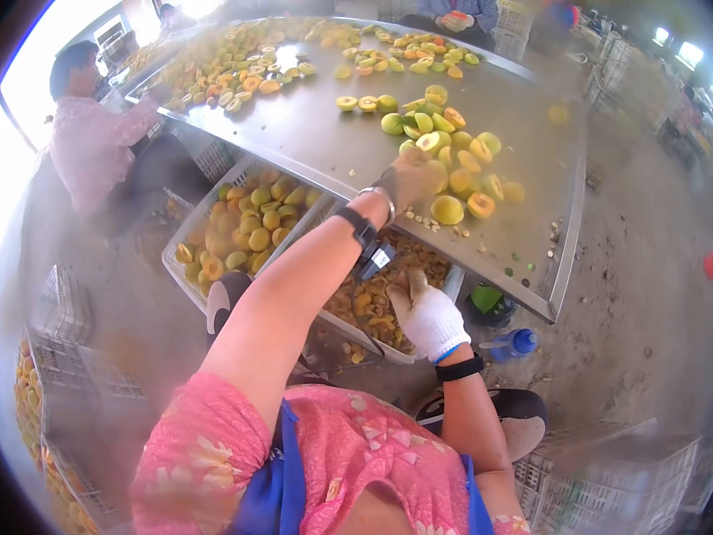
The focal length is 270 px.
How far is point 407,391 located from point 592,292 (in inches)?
33.31

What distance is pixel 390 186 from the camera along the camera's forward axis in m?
0.400

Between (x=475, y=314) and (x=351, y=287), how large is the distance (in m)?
0.382

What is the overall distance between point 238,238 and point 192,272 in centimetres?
18.4

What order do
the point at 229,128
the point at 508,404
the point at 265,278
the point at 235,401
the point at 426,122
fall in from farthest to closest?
the point at 229,128, the point at 426,122, the point at 508,404, the point at 265,278, the point at 235,401

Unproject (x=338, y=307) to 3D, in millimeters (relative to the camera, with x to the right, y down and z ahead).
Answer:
(-49, 104, 715)

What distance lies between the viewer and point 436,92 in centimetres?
63.9

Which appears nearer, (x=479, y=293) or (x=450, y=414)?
(x=450, y=414)

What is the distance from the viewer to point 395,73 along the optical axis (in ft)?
2.508

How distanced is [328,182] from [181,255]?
53.5cm

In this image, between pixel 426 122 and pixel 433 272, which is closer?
pixel 426 122

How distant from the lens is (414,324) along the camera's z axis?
0.353 metres

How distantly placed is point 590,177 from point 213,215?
172.0cm

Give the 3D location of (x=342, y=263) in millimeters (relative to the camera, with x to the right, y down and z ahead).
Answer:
(-18, -5, 353)

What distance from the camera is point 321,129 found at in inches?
25.25

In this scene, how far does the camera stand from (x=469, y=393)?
0.302 meters

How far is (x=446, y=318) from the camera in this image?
0.345m

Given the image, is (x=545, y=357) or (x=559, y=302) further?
(x=545, y=357)

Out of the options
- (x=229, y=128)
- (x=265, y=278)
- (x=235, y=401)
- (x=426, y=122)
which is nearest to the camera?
(x=235, y=401)

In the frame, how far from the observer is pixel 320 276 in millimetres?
331

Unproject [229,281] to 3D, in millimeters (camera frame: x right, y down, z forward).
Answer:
(-248, 27, 492)

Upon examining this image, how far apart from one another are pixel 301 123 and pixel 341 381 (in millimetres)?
731

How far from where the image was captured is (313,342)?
0.798m
